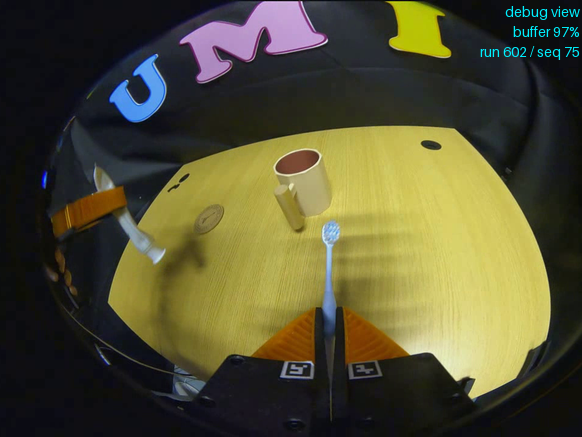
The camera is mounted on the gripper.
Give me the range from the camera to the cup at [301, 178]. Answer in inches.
10.8 in
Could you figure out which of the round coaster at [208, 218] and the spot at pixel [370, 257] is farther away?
The round coaster at [208, 218]
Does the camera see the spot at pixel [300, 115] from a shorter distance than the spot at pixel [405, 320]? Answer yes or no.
No
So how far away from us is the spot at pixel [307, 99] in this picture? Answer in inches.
17.5 in
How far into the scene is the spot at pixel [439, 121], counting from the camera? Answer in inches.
15.0 in
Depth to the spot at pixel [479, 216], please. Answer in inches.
8.1 in
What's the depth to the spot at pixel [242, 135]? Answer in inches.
24.5 in
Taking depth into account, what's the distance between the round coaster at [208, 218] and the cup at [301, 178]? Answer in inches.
10.8 in
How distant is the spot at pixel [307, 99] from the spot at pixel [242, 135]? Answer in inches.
11.0 in
